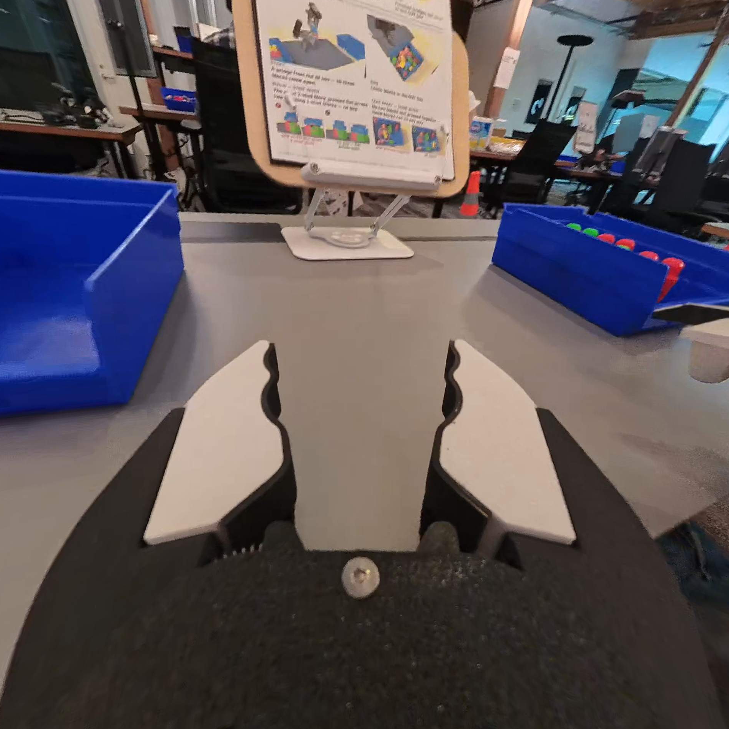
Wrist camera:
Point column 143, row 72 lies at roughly 54.6 inches from the camera.
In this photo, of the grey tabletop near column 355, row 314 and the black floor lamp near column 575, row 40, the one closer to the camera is the grey tabletop.
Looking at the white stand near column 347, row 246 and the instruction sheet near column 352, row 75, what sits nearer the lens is the instruction sheet.
